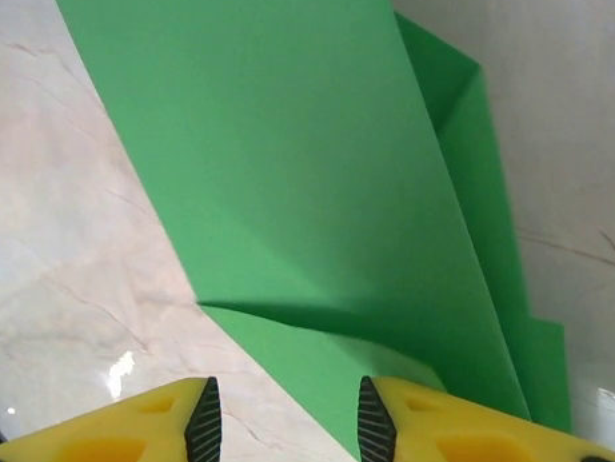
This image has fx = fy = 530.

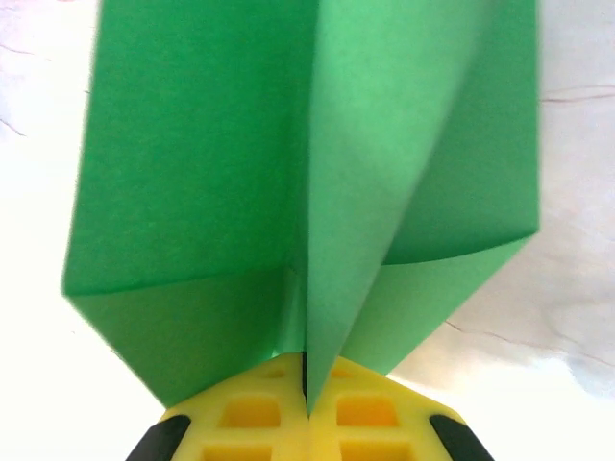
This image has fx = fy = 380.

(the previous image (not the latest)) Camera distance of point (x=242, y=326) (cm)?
Point (x=242, y=326) is at a depth of 14.6 centimeters.

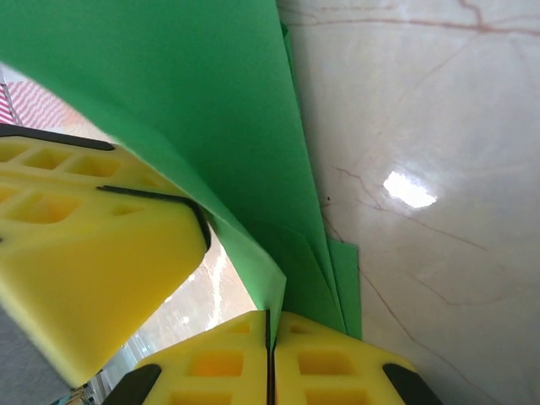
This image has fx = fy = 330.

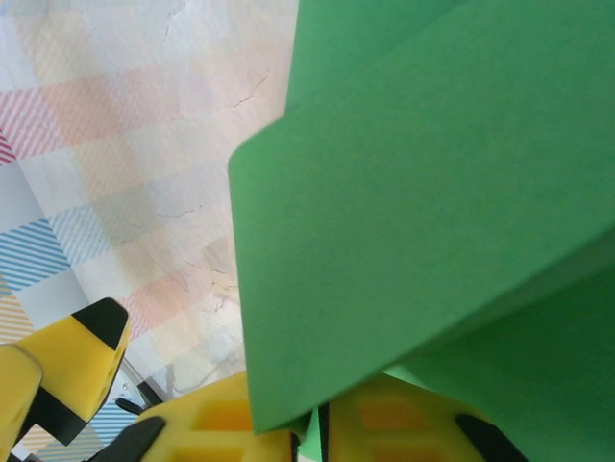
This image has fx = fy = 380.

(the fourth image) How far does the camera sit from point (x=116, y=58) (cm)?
Point (x=116, y=58) sits 13.8 centimeters from the camera.

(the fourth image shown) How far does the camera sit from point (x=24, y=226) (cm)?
From the lens, point (x=24, y=226) is about 53.0 centimeters away.

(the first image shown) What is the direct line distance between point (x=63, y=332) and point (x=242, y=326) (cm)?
The 3D distance between point (x=63, y=332) and point (x=242, y=326) comes to 11.0 centimeters.

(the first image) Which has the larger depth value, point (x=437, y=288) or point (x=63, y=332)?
Of point (x=437, y=288) and point (x=63, y=332), the more remote from the camera is point (x=63, y=332).

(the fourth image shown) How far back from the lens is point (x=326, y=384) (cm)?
Seen from the camera, point (x=326, y=384) lies at a depth of 6.5 centimeters.

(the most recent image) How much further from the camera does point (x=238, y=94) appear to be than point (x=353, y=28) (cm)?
How much farther point (x=238, y=94) is than point (x=353, y=28) from the camera: 3.1 centimeters.

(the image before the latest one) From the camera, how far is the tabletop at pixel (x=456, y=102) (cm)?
The distance from the camera to the tabletop at pixel (x=456, y=102) comes out to 4.4 centimeters.

